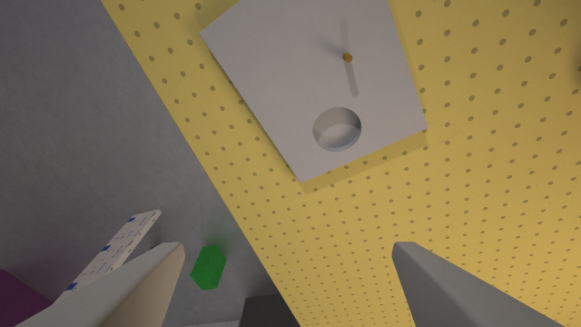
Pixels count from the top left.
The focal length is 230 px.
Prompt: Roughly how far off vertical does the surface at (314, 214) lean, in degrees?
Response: 90°.

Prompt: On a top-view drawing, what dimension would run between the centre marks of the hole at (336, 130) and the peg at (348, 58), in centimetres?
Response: 6.6 centimetres.

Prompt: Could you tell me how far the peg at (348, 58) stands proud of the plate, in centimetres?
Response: 1.4 centimetres.

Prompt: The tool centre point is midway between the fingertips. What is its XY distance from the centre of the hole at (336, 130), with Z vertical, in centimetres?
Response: 4.0 centimetres.

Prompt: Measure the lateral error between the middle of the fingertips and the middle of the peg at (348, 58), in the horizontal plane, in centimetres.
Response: 6.1 centimetres.

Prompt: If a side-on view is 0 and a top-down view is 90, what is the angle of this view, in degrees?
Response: 59°.

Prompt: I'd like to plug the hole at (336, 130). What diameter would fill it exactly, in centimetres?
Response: 4.7 centimetres.

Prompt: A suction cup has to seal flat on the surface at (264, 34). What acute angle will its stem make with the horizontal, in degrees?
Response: 90°.

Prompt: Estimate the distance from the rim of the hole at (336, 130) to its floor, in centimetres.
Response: 0.9 centimetres.

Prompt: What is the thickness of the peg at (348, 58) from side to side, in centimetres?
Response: 0.6 centimetres.

